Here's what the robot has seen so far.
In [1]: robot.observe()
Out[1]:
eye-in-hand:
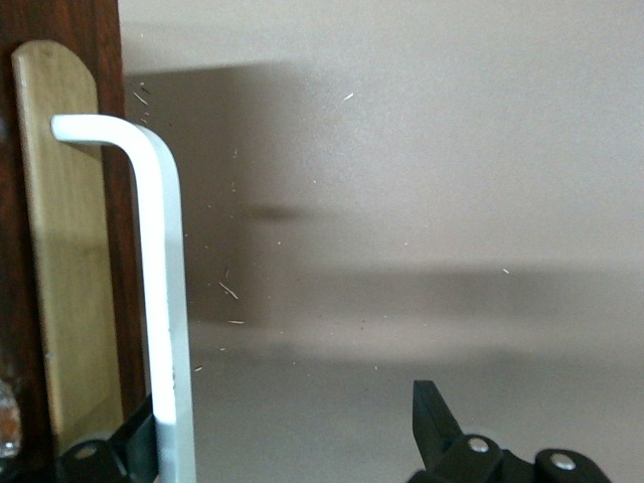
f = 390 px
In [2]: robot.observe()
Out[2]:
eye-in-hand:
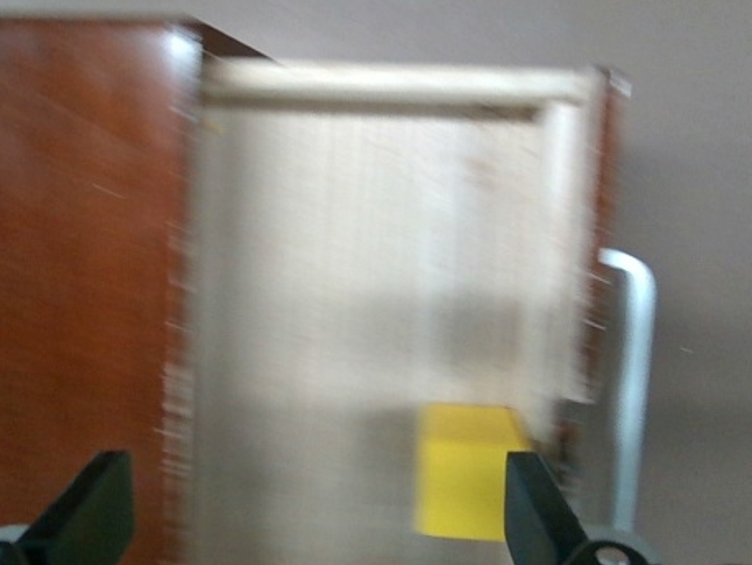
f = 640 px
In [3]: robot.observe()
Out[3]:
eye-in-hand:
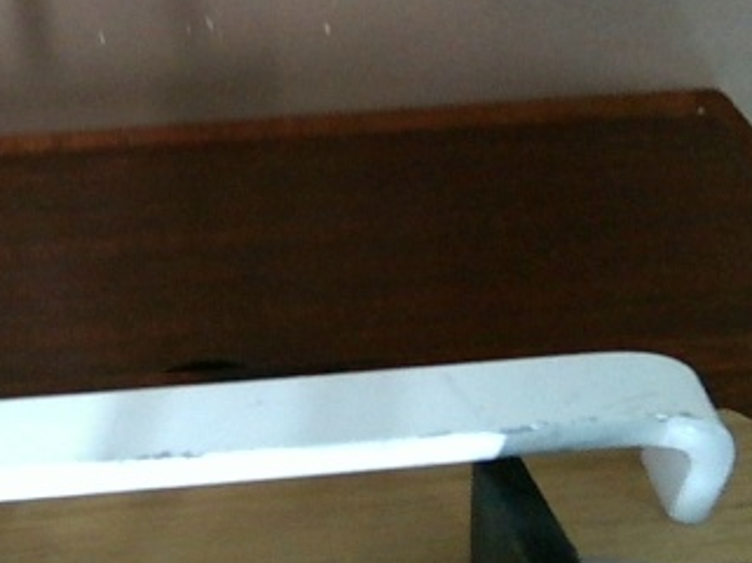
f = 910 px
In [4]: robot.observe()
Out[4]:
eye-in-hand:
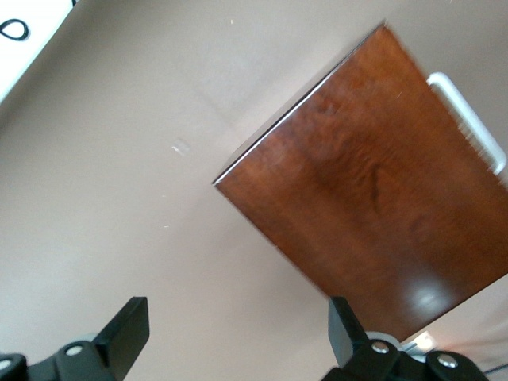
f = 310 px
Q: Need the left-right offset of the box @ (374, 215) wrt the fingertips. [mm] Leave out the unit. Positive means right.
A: 153
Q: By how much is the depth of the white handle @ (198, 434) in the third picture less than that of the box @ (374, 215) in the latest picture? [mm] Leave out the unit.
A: 236
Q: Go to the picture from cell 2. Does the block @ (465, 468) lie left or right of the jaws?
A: right
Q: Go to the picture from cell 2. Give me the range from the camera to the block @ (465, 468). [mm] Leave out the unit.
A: 299
